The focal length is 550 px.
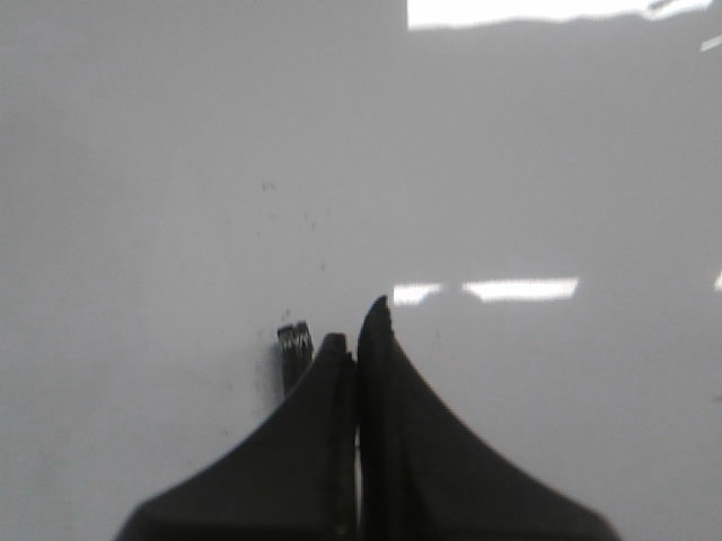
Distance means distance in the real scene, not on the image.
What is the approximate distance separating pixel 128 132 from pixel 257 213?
0.11 m

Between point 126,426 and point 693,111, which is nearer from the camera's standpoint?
point 126,426

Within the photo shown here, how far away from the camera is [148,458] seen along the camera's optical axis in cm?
35.4

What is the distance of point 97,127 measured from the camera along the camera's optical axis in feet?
1.25

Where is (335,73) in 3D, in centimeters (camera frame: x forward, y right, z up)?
(39.0, -1.9, 12.1)

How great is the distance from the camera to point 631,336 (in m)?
0.37

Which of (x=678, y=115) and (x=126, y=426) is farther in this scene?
(x=678, y=115)

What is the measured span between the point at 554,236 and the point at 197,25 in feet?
0.95

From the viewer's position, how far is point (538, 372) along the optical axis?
367mm

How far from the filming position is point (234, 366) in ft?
1.19

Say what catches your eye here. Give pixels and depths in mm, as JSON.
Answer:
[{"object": "short dark stub", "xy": [295, 347], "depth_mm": 337}, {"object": "whiteboard", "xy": [170, 168], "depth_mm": 379}]

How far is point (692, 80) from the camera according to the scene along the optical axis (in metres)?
0.40

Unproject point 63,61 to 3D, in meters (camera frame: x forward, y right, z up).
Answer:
(0.388, -0.207, 0.128)

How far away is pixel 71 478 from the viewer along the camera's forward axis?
350mm

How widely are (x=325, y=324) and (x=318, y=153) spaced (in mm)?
117

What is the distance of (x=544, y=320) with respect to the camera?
37.1cm

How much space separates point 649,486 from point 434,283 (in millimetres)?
186
